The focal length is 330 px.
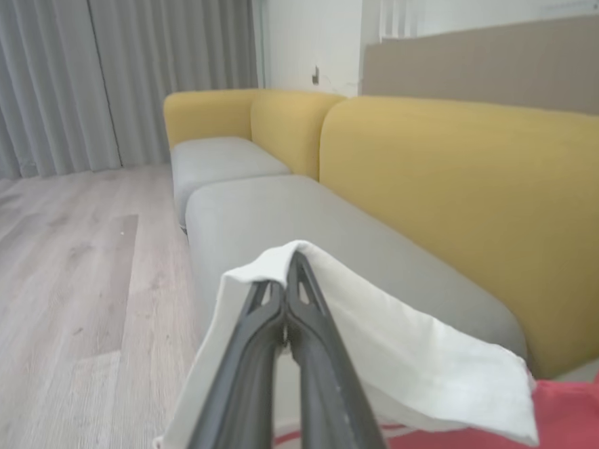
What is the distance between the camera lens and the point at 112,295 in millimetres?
1257

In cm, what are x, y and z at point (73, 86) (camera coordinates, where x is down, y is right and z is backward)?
(-122.0, -198.5, -279.9)

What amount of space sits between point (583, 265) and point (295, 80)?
2.22 meters

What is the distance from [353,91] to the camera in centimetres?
173.9

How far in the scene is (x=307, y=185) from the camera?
133.5 cm

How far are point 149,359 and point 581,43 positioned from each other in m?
1.41

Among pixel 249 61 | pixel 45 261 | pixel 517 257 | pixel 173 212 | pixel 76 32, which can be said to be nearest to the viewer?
pixel 517 257

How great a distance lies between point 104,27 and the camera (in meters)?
2.75

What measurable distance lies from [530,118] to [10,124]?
3665 mm

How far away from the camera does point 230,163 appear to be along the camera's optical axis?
5.630 feet

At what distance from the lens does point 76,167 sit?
3028 millimetres

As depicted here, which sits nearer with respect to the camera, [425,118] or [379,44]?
[425,118]

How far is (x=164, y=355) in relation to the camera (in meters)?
0.98

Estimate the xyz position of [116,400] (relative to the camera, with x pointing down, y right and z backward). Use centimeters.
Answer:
(46.8, -48.3, -82.9)

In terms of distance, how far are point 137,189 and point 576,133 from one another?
257.7 centimetres

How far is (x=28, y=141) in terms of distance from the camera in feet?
9.21

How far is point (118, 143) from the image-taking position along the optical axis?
310.6 cm

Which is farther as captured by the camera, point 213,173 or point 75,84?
point 75,84

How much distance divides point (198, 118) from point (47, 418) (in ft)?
6.99

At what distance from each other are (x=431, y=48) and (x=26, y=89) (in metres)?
3.21

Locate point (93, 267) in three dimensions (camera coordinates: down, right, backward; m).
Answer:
(0.195, -0.937, -1.451)

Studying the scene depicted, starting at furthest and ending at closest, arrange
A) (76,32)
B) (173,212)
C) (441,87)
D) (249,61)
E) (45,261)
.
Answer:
1. (249,61)
2. (76,32)
3. (173,212)
4. (45,261)
5. (441,87)
